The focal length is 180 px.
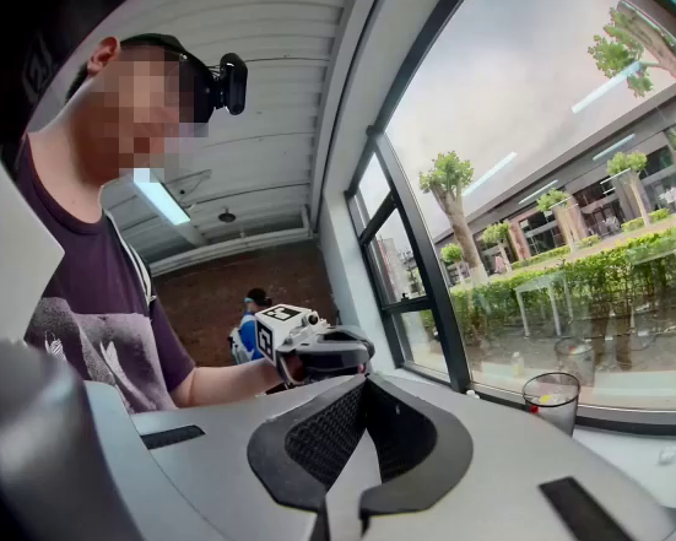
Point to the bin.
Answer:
[553,400]

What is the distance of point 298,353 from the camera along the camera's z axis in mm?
225

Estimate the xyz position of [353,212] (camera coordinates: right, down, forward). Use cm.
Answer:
(17.5, -66.5, 209.8)

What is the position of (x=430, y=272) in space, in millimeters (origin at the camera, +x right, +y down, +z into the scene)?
(558, 9, 1046)

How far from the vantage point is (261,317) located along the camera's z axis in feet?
0.896

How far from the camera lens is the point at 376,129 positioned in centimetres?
133.3

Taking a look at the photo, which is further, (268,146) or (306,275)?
(306,275)

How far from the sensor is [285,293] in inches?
109.50

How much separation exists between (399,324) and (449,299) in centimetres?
85.6

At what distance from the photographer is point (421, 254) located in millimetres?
1070

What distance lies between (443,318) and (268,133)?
2.063m

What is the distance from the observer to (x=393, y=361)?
5.651 ft

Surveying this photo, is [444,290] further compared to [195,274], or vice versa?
[195,274]

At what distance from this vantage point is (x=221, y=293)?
104.07 inches

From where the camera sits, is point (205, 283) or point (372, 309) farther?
point (205, 283)

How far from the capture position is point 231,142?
1.451 m

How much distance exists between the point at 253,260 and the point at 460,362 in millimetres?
2924

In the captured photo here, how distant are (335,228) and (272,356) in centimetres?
189.2
